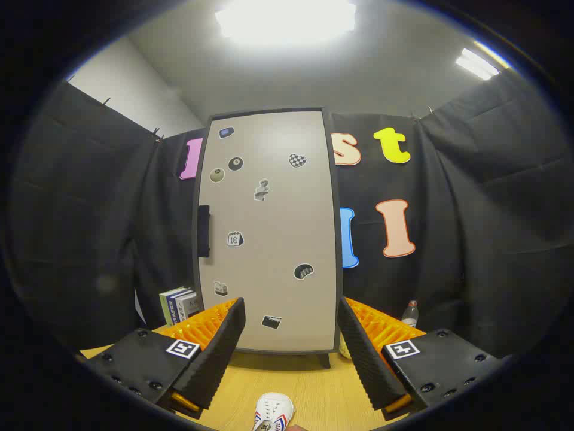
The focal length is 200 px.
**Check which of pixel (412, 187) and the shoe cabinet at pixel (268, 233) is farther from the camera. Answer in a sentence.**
Between pixel (412, 187) and the shoe cabinet at pixel (268, 233), the greater distance from the camera belongs to pixel (412, 187).

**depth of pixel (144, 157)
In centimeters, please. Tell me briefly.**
From the lens, pixel (144, 157) is about 114.1 cm away.

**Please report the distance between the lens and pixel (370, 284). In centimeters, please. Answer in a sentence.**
Seen from the camera, pixel (370, 284) lies at a depth of 90.7 cm.

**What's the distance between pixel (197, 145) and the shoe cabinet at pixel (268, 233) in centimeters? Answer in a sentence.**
The real-world distance between pixel (197, 145) and the shoe cabinet at pixel (268, 233) is approximately 102.9 cm.

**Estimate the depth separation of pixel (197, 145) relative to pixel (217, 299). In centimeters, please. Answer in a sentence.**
The distance from the camera to pixel (197, 145) exceeds that to pixel (217, 299) by 65.6 cm.

